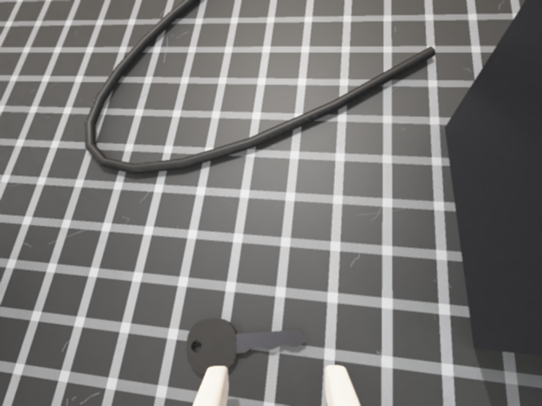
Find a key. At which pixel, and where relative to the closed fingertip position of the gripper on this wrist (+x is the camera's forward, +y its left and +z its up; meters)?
(230, 342), offset (0.015, 0.016, 0.005)

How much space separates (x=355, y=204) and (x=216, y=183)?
60mm

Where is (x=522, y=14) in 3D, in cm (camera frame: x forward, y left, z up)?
(9.2, -6.7, 5.0)

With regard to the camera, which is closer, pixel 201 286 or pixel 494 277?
pixel 494 277

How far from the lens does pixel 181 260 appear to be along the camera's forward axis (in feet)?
0.463

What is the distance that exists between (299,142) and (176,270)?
0.075 meters

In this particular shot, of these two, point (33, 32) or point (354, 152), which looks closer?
point (354, 152)

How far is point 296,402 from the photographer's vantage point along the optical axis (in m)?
0.119

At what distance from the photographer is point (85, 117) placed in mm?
173

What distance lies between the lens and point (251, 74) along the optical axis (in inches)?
6.68

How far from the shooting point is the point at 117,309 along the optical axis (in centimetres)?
13.7

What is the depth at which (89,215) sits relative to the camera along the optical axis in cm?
15.3

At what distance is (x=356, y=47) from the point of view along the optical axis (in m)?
0.168

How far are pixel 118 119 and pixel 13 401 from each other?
12.4 centimetres

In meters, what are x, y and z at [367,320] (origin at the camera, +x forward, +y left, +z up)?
(0.125, -0.035, -0.043)

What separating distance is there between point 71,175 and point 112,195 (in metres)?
0.025

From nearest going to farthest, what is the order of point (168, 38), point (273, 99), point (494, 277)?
point (494, 277) < point (273, 99) < point (168, 38)

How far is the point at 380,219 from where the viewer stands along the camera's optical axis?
0.137 m
